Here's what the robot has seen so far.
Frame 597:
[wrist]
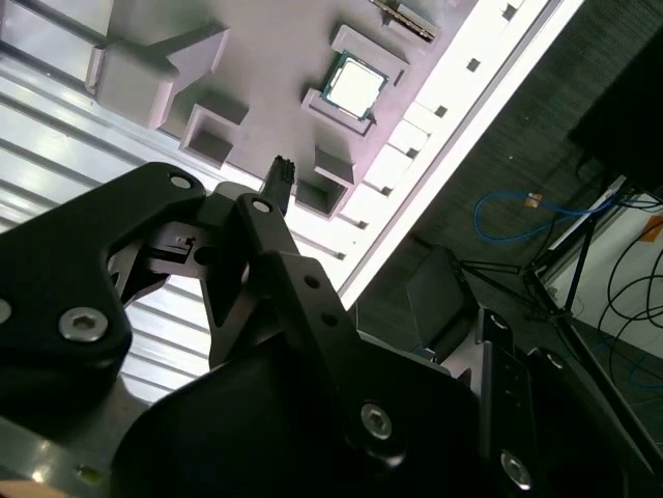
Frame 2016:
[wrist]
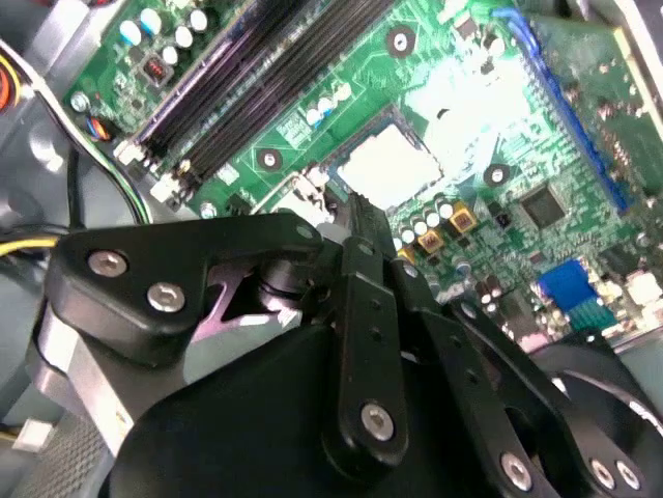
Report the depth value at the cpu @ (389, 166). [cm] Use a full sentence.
Seen from the camera, the cpu @ (389, 166) lies at a depth of 18.4 cm.
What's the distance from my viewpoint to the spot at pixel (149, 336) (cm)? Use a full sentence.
From the look of it, the spot at pixel (149, 336) is 6.8 cm from the camera.
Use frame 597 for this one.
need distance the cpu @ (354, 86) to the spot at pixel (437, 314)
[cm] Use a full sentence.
The distance of the cpu @ (354, 86) from the spot at pixel (437, 314) is about 21.2 cm.
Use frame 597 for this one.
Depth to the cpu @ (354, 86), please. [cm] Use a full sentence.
Relative to the camera, the cpu @ (354, 86) sits at a depth of 29.7 cm.
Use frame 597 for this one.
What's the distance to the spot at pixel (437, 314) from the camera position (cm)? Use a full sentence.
Measured from the camera, the spot at pixel (437, 314) is 13.8 cm away.
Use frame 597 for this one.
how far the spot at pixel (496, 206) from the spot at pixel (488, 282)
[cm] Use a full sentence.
Going straight from the spot at pixel (496, 206) to the spot at pixel (488, 282) covers 25.8 cm.
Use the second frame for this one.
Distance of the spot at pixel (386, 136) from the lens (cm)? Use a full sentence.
The camera is separated from the spot at pixel (386, 136) by 17.7 cm.
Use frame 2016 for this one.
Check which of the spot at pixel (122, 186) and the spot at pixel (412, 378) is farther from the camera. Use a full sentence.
Of the spot at pixel (122, 186) and the spot at pixel (412, 378), the one farther from the camera is the spot at pixel (122, 186).
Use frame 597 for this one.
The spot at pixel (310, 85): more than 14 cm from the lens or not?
yes
